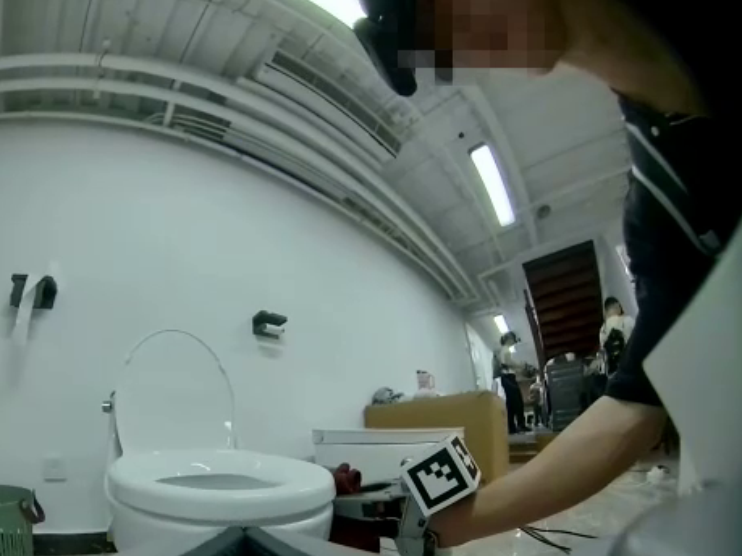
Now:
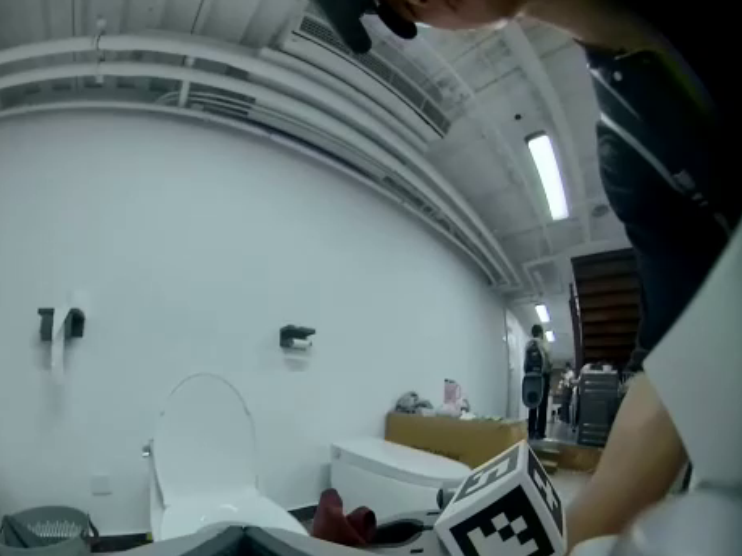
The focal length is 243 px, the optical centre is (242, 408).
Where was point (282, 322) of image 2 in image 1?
[254, 310]
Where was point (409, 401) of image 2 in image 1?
[385, 395]
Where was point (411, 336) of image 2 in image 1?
[379, 337]
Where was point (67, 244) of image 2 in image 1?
[50, 225]
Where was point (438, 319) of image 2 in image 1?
[403, 324]
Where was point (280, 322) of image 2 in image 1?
[252, 311]
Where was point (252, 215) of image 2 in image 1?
[226, 218]
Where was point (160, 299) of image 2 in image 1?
[135, 279]
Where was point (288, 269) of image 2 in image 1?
[259, 265]
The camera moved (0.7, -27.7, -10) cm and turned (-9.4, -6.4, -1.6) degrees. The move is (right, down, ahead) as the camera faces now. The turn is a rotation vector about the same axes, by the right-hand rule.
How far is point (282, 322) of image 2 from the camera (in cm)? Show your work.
Same point in image 1: (254, 310)
Lens distortion: small
Without the rotation = (254, 310) rotated by (9.4, 6.4, 1.6) degrees = (287, 259)
Parallax in y = 259 - 322 = -63 px
Pixels from centre = 259 - 408 = -149 px
Depth = (focal length · move down - pixels from centre · move ahead) / parallax = (243 · (-27.7) - (-149) · (-10)) / (-63) = (-6731.1 - 1490) / (-63) = -8221.1 / (-63) = 130.5 cm
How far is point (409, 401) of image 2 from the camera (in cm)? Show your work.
Same point in image 1: (385, 395)
Lens distortion: too large to triangulate
Depth by eye ≈ 159.0 cm
